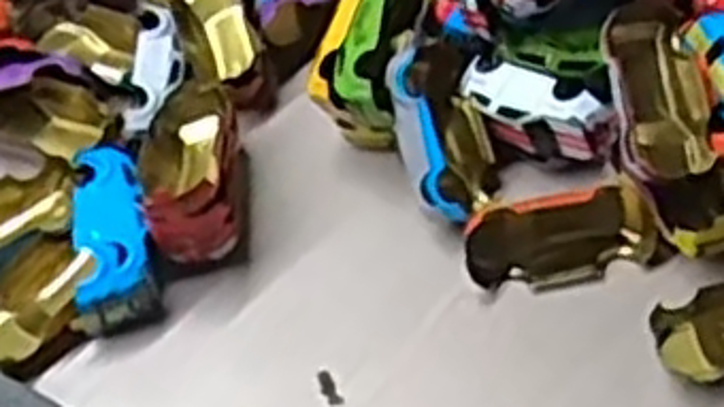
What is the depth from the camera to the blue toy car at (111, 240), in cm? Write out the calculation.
Edge pixels: (94, 146), (126, 331)
Actual span across the view: about 6.6 cm
Apparent span = sqrt((126 - 94)^2 + (331 - 146)^2) = 188 px
Focal length: about 1320 px
Distance from the camera = focal length * actual span / apparent span = 1320 * 6.6 / 188 = 46.3 cm
